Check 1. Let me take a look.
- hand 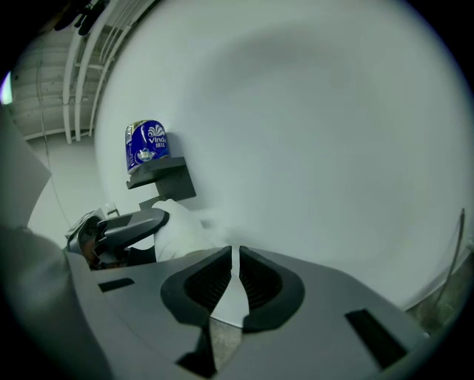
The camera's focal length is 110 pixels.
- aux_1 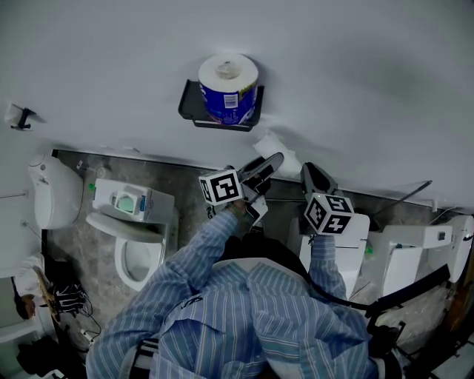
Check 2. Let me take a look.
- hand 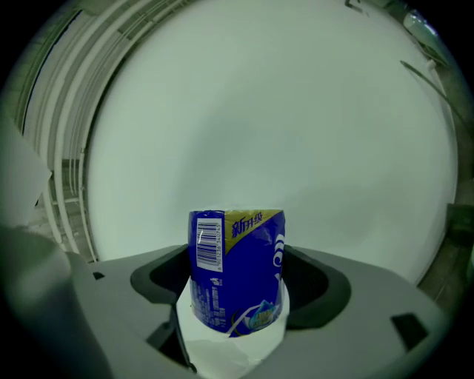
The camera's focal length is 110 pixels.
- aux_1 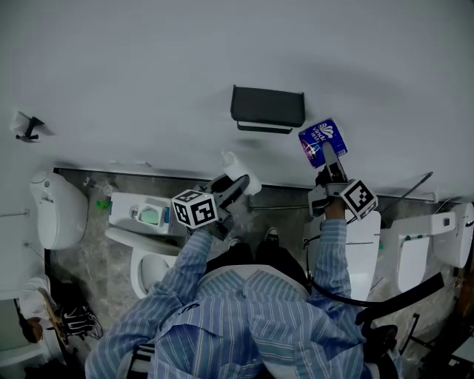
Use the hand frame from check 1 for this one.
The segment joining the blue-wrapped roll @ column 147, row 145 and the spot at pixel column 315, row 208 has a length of 12.9 in.
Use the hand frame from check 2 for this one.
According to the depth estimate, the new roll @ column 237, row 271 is 2.4 in from the camera.
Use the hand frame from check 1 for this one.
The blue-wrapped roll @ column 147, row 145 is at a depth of 7.0 in.
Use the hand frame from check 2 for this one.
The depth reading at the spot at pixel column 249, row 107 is 7.3 in.
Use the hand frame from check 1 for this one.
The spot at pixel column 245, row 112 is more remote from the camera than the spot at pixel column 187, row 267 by 4.1 in.
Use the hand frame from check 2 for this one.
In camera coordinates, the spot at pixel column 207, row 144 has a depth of 8.4 in.
